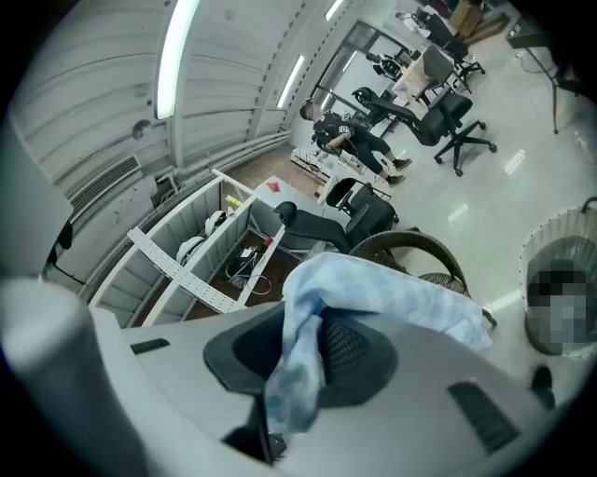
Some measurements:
distance the spot at (270, 236) and the spot at (278, 151)
Give it in feet.
About 10 ft.

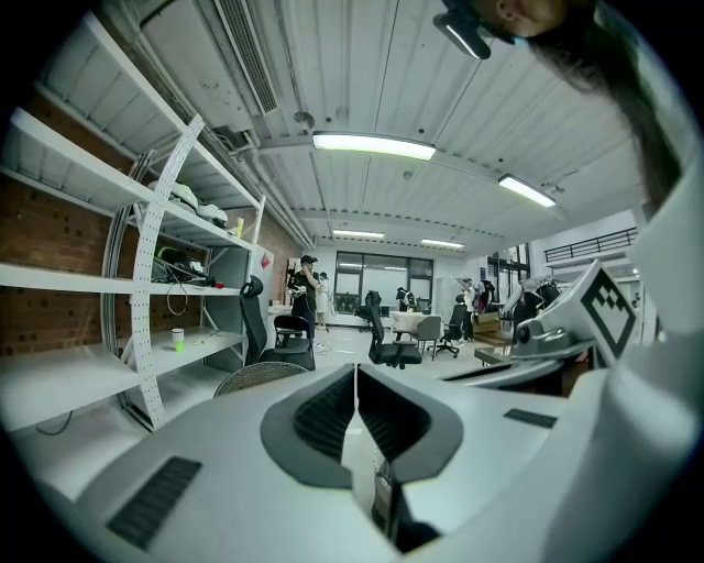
distance the spot at (257, 140) and the spot at (361, 194)
Give it in feet.
About 6 ft.

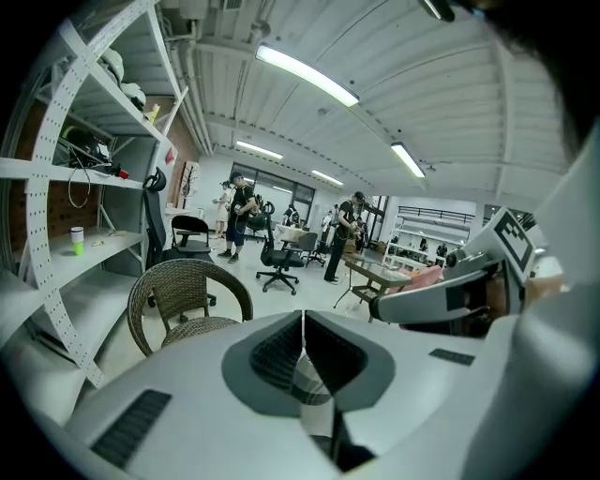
distance the spot at (333, 266) and the spot at (201, 128)
Give it in feet.
About 13 ft.

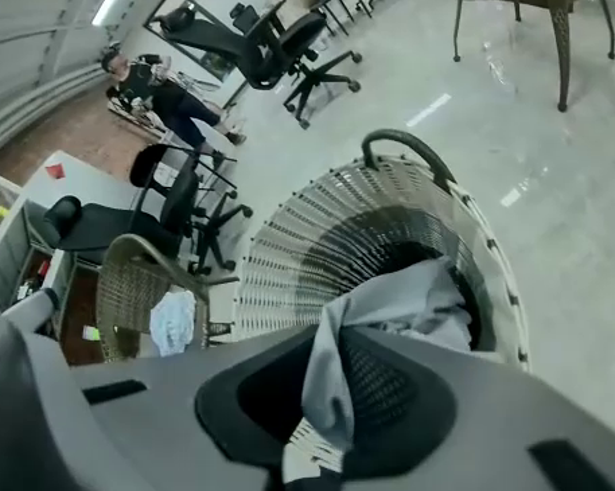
distance the spot at (491, 86) and the spot at (255, 187)
Give it in feet.
About 5 ft.

